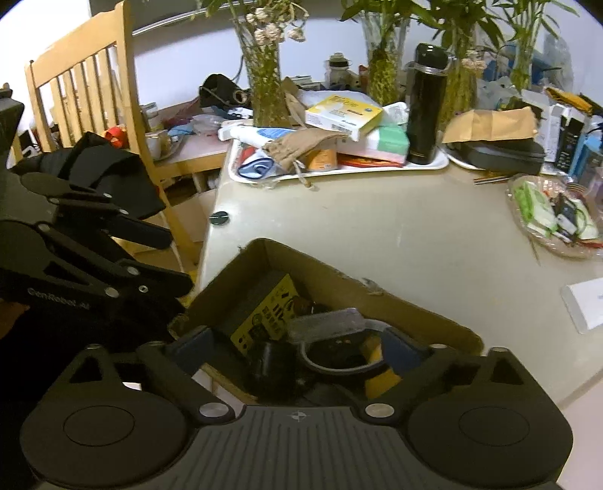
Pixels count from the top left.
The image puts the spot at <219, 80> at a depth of 716 mm.
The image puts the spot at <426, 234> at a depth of 379 mm.
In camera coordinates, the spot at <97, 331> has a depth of 114 mm.
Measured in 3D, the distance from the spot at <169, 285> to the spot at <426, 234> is 346 mm.
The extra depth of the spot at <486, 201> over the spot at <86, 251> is 302 mm.
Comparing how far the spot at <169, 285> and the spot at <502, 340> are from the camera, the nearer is the spot at <169, 285>.
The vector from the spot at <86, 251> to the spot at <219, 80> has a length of 823 mm.
